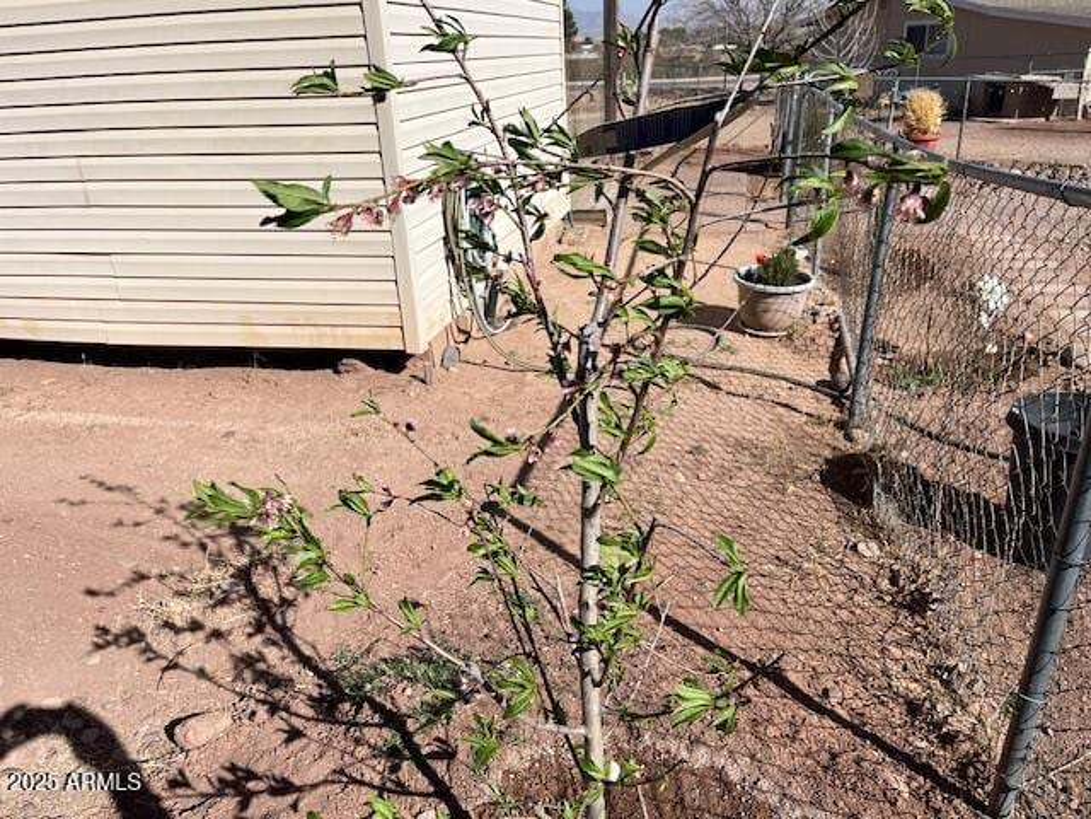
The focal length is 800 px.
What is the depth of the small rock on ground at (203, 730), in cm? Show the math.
Opposite edges: (173, 741), (232, 714)
Physical span ~ 21.8 cm
Apparent span = sqrt((232 - 173)**2 + (741 - 714)**2) = 65 px
Distance = focal length * physical span / apparent span = 800 * 21.8 / 65 = 268.3 cm
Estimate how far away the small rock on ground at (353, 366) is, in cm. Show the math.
Opposite edges: (334, 371), (371, 368)
Physical span ~ 25.8 cm
Apparent span = sqrt((371 - 334)**2 + (371 - 368)**2) = 37 px
Distance = focal length * physical span / apparent span = 800 * 25.8 / 37 = 557.8 cm
